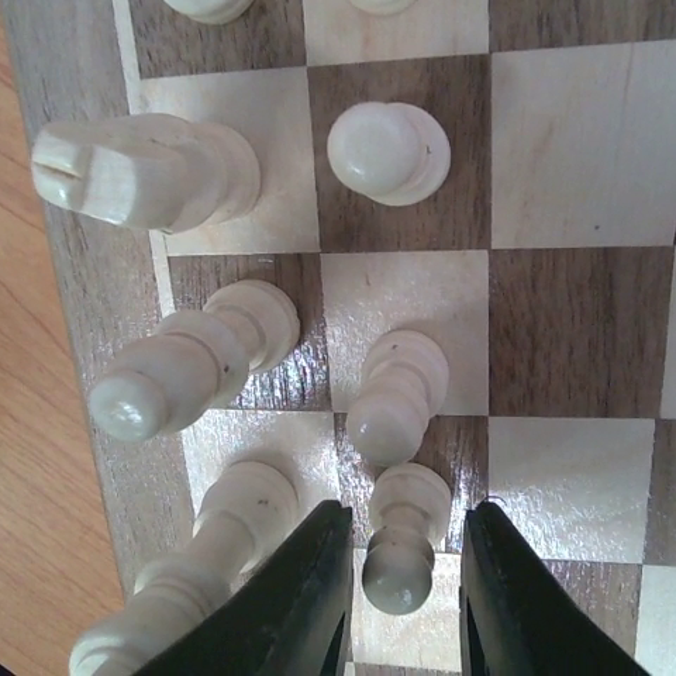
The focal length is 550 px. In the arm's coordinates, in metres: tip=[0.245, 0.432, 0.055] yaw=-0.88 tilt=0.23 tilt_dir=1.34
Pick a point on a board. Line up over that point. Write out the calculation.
Board: pixel (626, 268)
Going straight down, the gripper lands at: (412, 532)
Gap right in the picture ≈ 0.033 m
Gap up in the picture ≈ 0.044 m
Picture right, in the arm's axes = (cos(yaw), sin(yaw)) = (cos(-0.88), sin(-0.88)) = (0.637, -0.771)
Picture up, in the arm's axes = (-sin(yaw), cos(yaw)) = (0.771, 0.637)
Move = gap right · picture right + gap up · picture up = 0.033 · (0.637, -0.771) + 0.044 · (0.771, 0.637) = (0.055, 0.003) m
Goal = tip + move = (0.245, 0.432) + (0.055, 0.003) = (0.300, 0.435) m
Distance to move = √(0.055² + 0.003²) = 0.055 m
Lined up before moving (within 0.02 m)? 0.055 ≥ 0.02, so no
